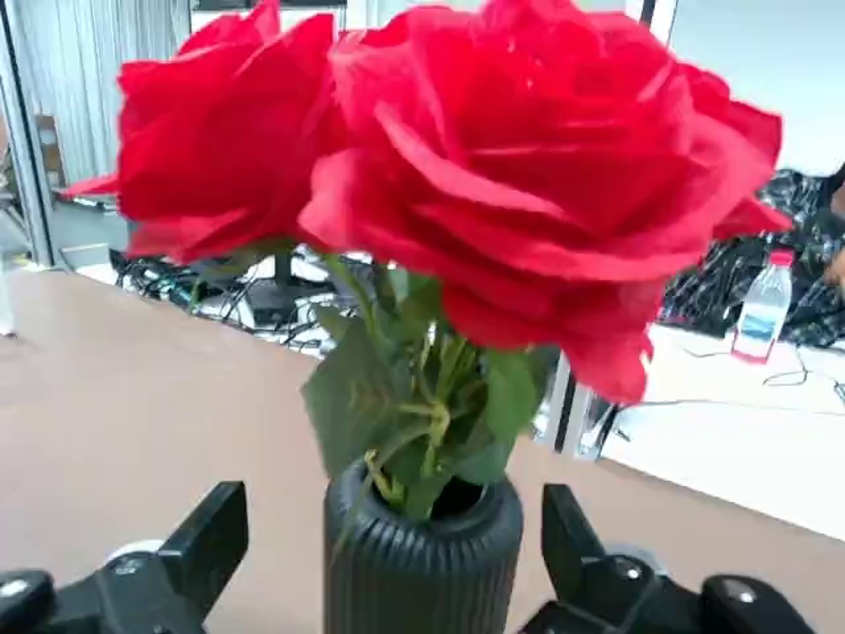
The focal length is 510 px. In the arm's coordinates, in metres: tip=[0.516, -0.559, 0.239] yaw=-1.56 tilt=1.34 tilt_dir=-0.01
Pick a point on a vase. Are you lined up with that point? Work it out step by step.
Vase: pixel (403, 575)
Going straight down, the gripper lands at: (397, 490)
Error right in the picture ≈ 0.004 m
Error up in the picture ≈ 0.014 m (as if seen from straight overhead; perspective puts the point's pixel below the landing spot)
Picture right, in the arm's axes = (cos(yaw), sin(yaw)) = (cos(-1.56), sin(-1.56)) = (0.011, -1.000)
Picture up, in the arm's axes = (-sin(yaw), cos(yaw)) = (1.000, 0.011)
Move = error right × picture right + error up × picture up = 0.004 × (0.011, -1.000) + 0.014 × (1.000, 0.011) = (0.014, -0.004) m
Target = tip + move = (0.516, -0.559) + (0.014, -0.004) = (0.530, -0.563) m
Distance to move = √(0.014² + (-0.004)²) = 0.015 m
Lined up (within 0.02 m)? 0.015 < 0.02, so yes
